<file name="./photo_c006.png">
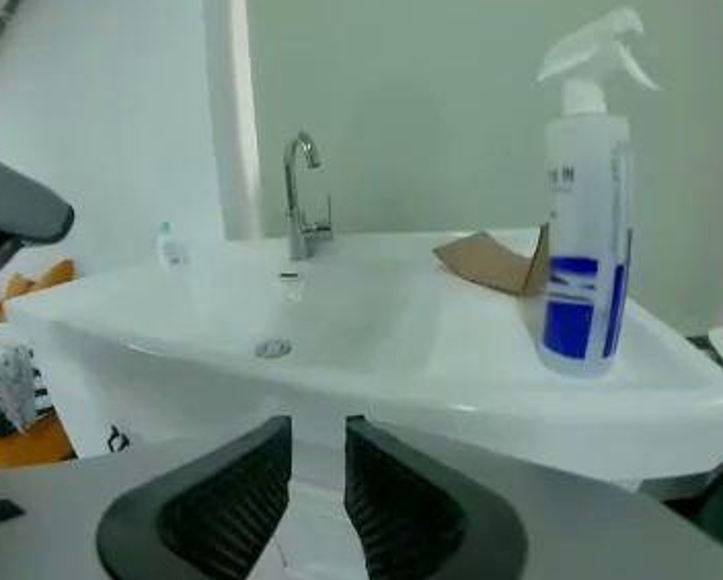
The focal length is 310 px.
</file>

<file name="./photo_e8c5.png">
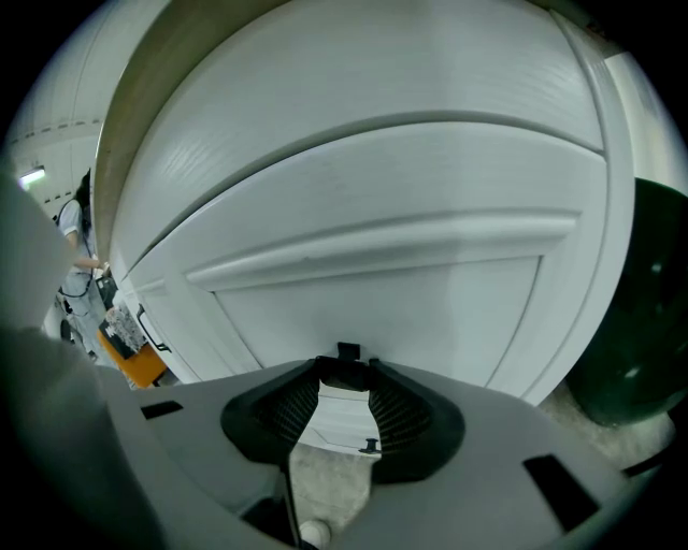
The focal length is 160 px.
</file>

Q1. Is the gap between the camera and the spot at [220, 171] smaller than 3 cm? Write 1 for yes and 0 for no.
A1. 0

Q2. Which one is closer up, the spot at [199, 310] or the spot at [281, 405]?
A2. spot at [281, 405]

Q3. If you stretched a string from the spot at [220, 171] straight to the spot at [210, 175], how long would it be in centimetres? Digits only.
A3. 0.9

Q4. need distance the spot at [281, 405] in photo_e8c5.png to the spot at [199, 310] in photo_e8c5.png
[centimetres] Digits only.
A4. 12.0

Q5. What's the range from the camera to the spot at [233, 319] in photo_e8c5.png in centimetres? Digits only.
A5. 11.7

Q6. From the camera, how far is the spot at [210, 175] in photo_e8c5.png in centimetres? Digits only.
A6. 5.9

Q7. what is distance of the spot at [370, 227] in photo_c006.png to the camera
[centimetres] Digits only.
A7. 86.4

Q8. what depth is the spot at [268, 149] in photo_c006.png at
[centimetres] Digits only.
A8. 85.6

